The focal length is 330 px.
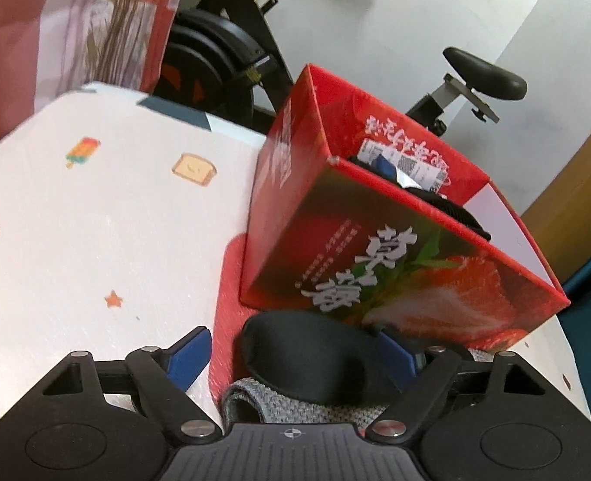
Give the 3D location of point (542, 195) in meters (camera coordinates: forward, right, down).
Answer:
(0.597, 0.583, -0.114)

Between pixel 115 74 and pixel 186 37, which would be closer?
pixel 115 74

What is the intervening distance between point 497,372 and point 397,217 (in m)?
0.107

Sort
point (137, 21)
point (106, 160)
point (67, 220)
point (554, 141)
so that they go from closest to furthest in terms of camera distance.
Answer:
point (67, 220), point (106, 160), point (137, 21), point (554, 141)

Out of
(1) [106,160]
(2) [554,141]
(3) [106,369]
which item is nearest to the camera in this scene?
(3) [106,369]

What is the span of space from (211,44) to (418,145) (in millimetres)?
539

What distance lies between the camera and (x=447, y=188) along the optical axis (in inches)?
16.08

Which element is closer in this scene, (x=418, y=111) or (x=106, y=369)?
(x=106, y=369)

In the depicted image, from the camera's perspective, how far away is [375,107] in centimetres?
33.9

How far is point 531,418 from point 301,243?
147 millimetres

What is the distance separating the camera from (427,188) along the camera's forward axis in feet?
1.336

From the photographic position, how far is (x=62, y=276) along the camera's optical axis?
16.8 centimetres

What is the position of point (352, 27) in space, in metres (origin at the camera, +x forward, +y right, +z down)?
(0.836, 0.177, -0.663)

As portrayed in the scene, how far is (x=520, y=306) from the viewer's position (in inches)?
9.12

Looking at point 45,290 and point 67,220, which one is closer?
point 45,290

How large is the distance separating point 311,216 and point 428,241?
0.072m

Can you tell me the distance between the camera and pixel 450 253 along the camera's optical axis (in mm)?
187

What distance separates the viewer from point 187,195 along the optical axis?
0.274 metres

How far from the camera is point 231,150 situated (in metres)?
0.360

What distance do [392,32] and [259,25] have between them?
479mm

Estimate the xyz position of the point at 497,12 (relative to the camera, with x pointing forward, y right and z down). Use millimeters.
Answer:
(728, 682, -782)

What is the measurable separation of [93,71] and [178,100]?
0.401 meters

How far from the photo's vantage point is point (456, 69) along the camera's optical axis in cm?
66.4
